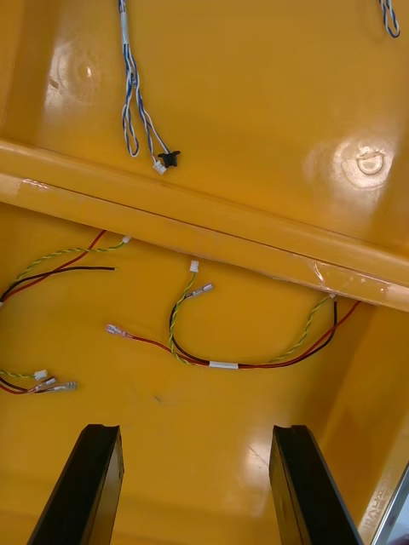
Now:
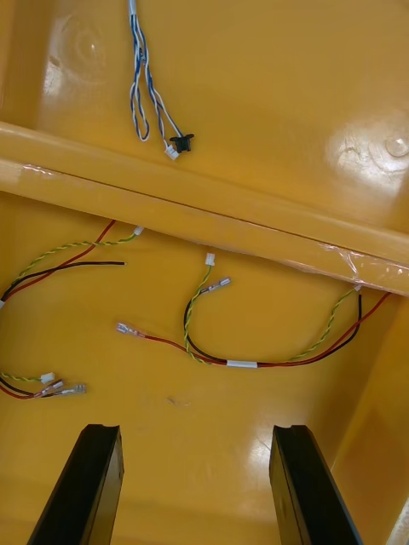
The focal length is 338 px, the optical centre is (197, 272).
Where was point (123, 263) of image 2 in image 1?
[113, 268]
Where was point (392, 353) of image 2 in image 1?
[364, 357]
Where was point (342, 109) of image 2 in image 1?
[317, 130]
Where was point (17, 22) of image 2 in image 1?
[21, 49]
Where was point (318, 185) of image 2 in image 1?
[295, 199]
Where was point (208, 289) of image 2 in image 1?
[192, 293]
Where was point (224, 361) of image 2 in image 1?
[207, 362]
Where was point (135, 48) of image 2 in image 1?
[127, 74]
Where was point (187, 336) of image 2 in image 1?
[172, 338]
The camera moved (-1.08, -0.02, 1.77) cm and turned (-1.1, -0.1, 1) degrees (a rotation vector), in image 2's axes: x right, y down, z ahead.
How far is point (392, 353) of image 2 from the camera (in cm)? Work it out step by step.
In image 1: (364, 357)
Lens distortion: small
With the camera's turn undone = (364, 357) rotated by (1.1, 0.1, -1) degrees = (365, 347)
Shift in x = 365 - 392 = -27 px
Pixels from centre = 365 - 197 = 168 px
Depth = (focal length × move right - pixels from centre × move ahead) / shift = (338 × (-1.08) - 168 × 1.77) / (-27) = (-365.04 - 297.36) / (-27) = -662.4 / (-27) = 24.5 cm
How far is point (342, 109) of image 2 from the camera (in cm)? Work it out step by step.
In image 1: (317, 130)
Lens distortion: small
With the camera's turn undone = (317, 130) rotated by (1.1, 0.1, -1) degrees = (316, 120)
Shift in x = 316 - 342 = -26 px
Pixels from centre = 316 - 197 = 119 px
Depth = (focal length × move right - pixels from centre × move ahead) / shift = (338 × (-1.08) - 119 × 1.77) / (-26) = (-365.04 - 210.63) / (-26) = -575.67 / (-26) = 22.1 cm
